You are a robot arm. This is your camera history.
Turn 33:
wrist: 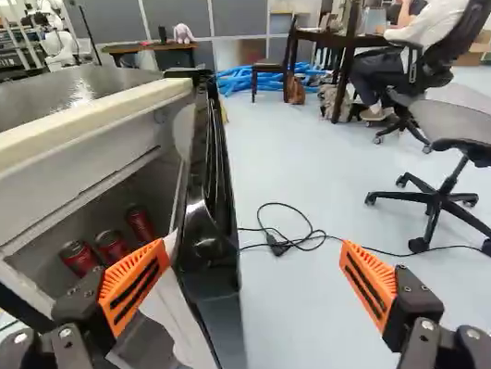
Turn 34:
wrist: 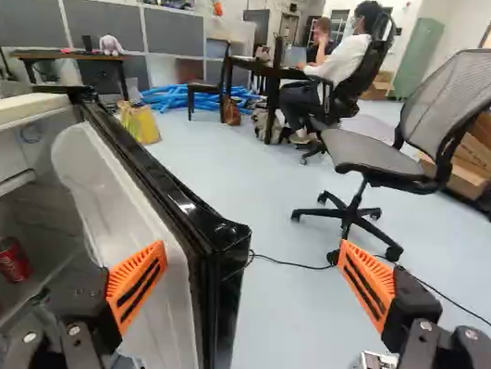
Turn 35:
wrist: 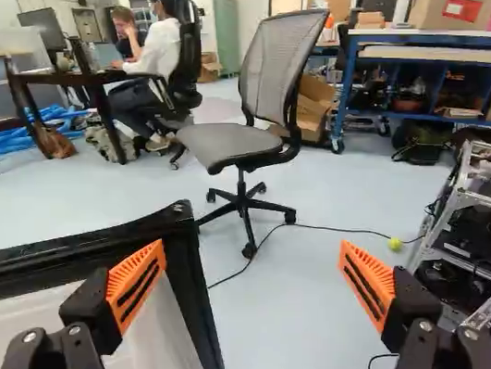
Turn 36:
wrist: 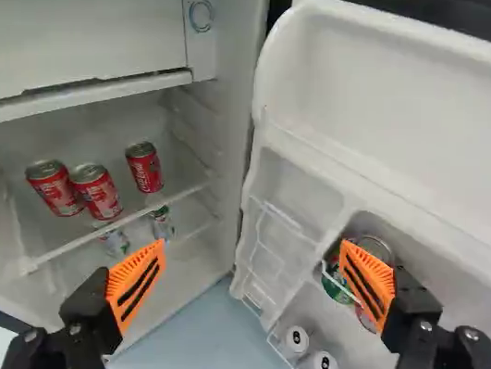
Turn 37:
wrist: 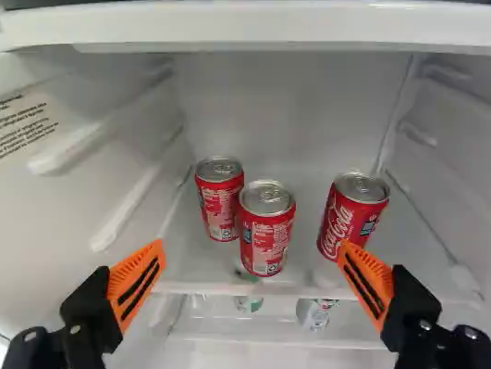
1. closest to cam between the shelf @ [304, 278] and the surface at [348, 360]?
I'd say the shelf @ [304, 278].
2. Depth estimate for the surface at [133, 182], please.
About 26.3 cm.
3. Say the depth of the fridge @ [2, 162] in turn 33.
23.2 cm from the camera.
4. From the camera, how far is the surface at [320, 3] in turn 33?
Maybe 355.0 cm.
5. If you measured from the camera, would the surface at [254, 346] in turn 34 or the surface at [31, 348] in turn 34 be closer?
The surface at [31, 348] in turn 34 is in front.
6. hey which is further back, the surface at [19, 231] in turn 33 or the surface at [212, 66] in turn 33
The surface at [212, 66] in turn 33 is the farther one.
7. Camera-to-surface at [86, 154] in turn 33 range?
About 39.0 cm from the camera.
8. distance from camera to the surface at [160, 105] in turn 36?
63.4 cm or so.
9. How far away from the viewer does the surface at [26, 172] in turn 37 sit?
The camera is 14.5 cm from the surface at [26, 172] in turn 37.
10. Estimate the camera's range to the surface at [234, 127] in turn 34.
Depth: 295.6 cm.
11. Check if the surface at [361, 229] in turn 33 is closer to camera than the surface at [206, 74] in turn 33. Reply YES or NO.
NO.
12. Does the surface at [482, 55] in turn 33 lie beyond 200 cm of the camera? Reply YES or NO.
YES.
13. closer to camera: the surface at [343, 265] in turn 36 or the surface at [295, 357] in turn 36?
the surface at [343, 265] in turn 36
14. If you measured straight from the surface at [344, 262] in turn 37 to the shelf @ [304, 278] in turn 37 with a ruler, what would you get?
Straight line: 13.3 cm.
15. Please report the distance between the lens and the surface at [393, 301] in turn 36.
Depth: 10.7 cm.
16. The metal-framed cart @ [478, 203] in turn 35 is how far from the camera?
I'd estimate 63.0 cm.
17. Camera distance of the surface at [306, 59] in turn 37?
About 34.5 cm from the camera.
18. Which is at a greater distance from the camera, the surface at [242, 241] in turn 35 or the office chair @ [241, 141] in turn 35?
I'd go with the surface at [242, 241] in turn 35.
